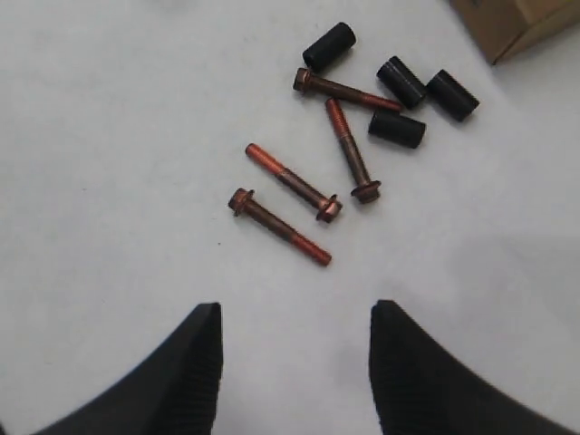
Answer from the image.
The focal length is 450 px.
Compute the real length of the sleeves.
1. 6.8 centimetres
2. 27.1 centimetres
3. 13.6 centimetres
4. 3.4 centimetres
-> 4. 3.4 centimetres
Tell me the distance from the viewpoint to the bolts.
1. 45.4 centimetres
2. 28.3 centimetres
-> 2. 28.3 centimetres
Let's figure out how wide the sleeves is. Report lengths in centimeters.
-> 1.8 centimetres
